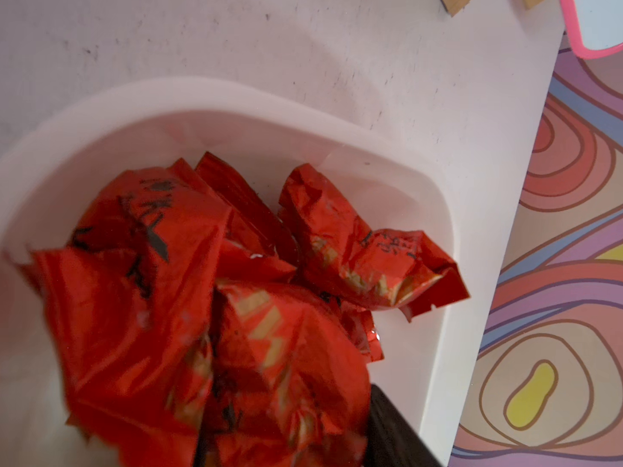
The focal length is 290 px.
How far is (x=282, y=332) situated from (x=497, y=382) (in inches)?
18.50

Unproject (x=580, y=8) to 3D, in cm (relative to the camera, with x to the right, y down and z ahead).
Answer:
(17.1, -13.6, 20.6)

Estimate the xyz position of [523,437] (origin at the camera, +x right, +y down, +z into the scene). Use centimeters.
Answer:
(26.8, 24.6, 39.2)

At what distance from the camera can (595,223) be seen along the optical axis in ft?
1.221

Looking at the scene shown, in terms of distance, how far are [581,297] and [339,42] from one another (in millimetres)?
405

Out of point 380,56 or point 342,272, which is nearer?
point 342,272

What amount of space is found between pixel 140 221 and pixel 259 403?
0.160 feet

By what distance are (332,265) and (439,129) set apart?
0.179m

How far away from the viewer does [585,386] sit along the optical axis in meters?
0.358

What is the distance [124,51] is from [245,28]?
2.02 inches

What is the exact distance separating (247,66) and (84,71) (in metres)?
0.063

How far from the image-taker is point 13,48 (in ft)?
0.258

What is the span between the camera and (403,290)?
105 millimetres

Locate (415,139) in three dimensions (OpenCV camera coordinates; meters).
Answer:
(0.073, -0.063, 0.215)

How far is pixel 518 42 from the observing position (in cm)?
28.8

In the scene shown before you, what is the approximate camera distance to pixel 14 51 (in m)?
0.079

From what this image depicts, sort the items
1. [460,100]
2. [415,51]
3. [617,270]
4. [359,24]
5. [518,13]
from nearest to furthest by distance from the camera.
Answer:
1. [359,24]
2. [415,51]
3. [460,100]
4. [518,13]
5. [617,270]

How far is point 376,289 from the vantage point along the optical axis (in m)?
0.103

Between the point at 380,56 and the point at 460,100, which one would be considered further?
the point at 460,100

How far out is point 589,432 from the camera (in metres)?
0.351

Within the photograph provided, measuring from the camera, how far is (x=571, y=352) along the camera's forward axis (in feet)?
1.218

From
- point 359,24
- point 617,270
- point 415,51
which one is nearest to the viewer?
point 359,24

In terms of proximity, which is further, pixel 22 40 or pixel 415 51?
pixel 415 51
